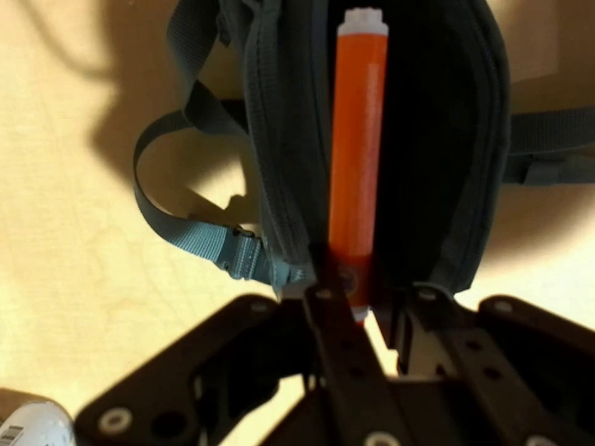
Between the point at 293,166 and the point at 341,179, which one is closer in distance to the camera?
the point at 341,179

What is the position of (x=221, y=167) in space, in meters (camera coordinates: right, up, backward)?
(-0.057, 0.041, -0.334)

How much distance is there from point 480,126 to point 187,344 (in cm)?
15.7

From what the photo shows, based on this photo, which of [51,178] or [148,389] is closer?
[148,389]

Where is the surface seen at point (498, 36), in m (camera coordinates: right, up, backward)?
(0.078, 0.073, -0.185)

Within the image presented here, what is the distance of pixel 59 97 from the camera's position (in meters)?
0.325

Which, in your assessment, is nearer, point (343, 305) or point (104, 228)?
point (343, 305)

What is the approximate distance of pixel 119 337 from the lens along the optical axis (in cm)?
38.1

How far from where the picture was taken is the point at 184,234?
0.296m

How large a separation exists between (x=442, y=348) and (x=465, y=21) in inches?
5.60

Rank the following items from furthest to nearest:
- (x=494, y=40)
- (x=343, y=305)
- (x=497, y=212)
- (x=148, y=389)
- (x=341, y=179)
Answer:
(x=497, y=212) → (x=494, y=40) → (x=341, y=179) → (x=343, y=305) → (x=148, y=389)

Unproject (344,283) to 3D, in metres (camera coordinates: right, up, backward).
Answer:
(0.016, -0.021, -0.158)

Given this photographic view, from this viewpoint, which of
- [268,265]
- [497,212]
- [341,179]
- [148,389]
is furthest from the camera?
[497,212]

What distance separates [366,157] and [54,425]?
1.309 ft

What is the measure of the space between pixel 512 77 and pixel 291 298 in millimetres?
246

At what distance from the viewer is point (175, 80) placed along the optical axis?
0.317 meters

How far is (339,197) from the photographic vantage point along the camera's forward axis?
0.499 ft

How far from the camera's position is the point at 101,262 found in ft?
1.186

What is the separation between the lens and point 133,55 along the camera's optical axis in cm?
31.4

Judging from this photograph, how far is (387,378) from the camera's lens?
90mm

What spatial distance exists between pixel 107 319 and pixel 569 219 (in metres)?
0.363

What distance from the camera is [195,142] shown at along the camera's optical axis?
33.0 cm
